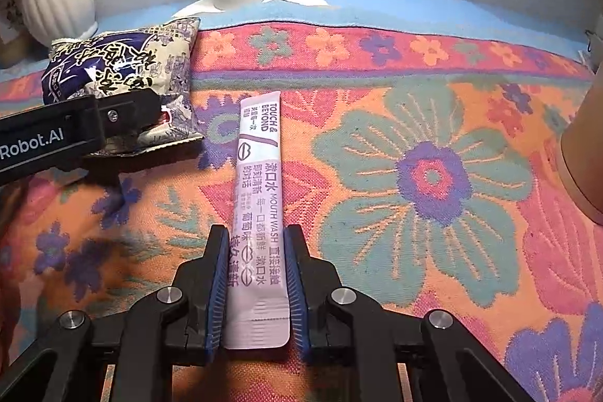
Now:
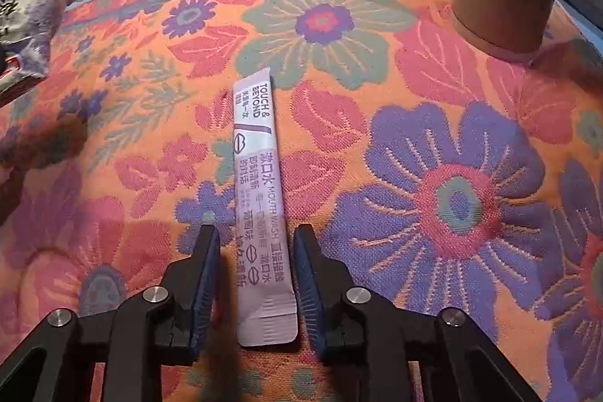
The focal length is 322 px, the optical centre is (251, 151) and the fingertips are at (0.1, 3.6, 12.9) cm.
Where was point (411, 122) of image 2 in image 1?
[542, 349]
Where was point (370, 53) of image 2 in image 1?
[498, 242]
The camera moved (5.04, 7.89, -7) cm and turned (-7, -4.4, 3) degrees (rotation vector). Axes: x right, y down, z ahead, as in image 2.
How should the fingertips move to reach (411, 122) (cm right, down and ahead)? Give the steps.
Same point in image 1: (542, 349)
Lens distortion: too large to triangulate
Estimated depth ≈ 13.9 cm
Right of the camera ≈ 7.6 cm
Down from the camera ≈ -1.4 cm
From the fingertips = (right, down, depth) − fingertips = (7.6, -1.4, 13.9) − (0.1, 3.6, 12.9) = (7.5, -5.0, 1.0) cm
Would the fingertips close on that exact spot? no
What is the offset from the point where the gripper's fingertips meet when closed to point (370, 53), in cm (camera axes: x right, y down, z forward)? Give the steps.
Same point in image 1: (498, 242)
Lens distortion: too large to triangulate
Estimated depth ≈ 17.3 cm
Right of the camera ≈ 6.9 cm
Down from the camera ≈ -5.7 cm
From the fingertips = (right, down, depth) − fingertips = (6.9, -5.7, 17.3) − (0.1, 3.6, 12.9) = (6.8, -9.3, 4.4) cm
Would the fingertips close on that exact spot? no
